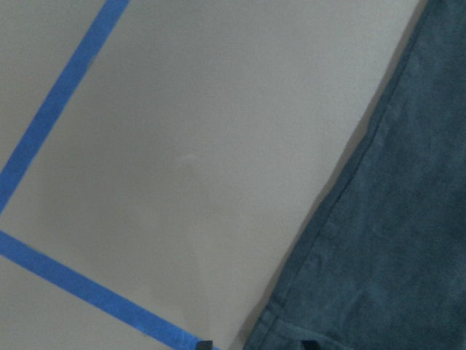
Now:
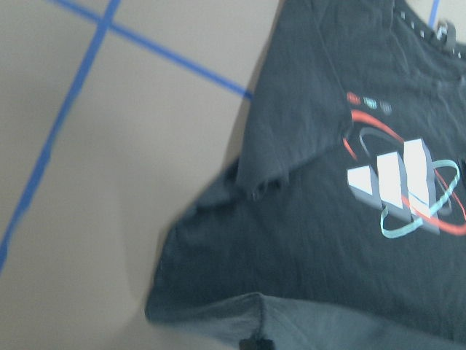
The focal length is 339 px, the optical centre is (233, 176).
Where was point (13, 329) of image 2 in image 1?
[151, 91]
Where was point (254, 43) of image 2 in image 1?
out of view
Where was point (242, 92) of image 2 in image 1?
out of view
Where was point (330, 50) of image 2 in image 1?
out of view
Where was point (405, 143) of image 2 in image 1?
out of view
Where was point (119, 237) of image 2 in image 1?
out of view
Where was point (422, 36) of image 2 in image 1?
out of view
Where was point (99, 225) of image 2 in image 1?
out of view
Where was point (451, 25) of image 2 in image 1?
out of view
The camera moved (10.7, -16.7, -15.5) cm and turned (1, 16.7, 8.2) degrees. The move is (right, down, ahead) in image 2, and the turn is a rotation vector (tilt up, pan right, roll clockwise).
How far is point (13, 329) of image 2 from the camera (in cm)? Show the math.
Same point in image 1: (151, 91)
Lens distortion: small
With the camera's turn undone = (151, 91) rotated by (-1, -16.7, -8.2) degrees = (23, 108)
Parallax in y = 108 - 329 = -221 px
Pixels from centre = 108 - 176 = -68 px
Depth = (focal length * move down - pixels from centre * move ahead) / parallax = (339 * (-16.7) - (-68) * (-15.5)) / (-221) = (-5661.3 - 1054) / (-221) = -6715.3 / (-221) = 30.4 cm
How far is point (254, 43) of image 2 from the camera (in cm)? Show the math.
Same point in image 1: out of view, so can't triangulate
Depth: about 40.4 cm
